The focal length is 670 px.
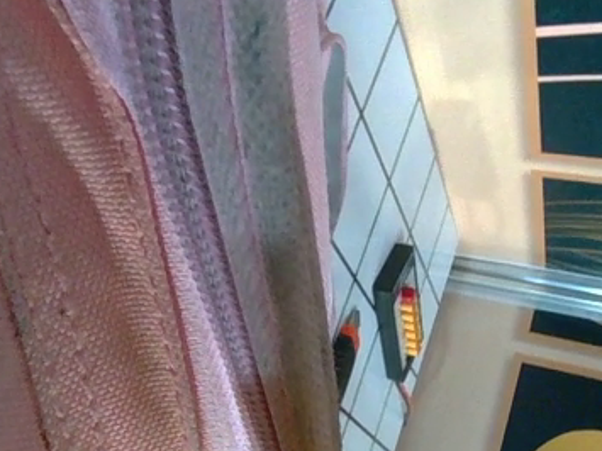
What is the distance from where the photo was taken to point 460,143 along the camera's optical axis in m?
0.710

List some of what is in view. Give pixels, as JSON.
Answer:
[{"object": "pen", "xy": [345, 348]}]

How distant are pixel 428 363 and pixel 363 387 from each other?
268 mm

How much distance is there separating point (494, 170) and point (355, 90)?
0.272m

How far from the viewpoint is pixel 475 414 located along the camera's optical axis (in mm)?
843

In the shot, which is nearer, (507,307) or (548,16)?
(548,16)

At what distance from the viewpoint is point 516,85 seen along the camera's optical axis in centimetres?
60.7

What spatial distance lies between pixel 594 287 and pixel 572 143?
11.43 inches

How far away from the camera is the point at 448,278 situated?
3.064 feet

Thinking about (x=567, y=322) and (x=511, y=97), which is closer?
(x=511, y=97)

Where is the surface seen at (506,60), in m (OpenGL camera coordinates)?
(0.176, 0.141, -0.584)

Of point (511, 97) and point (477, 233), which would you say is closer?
point (511, 97)

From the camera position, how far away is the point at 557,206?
748mm

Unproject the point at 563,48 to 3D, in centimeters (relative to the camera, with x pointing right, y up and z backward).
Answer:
(21.3, 14.3, -55.2)

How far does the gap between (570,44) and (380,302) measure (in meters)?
0.275

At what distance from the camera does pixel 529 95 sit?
2.008ft

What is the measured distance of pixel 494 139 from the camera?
2.250 feet

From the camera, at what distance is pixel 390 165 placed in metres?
0.619
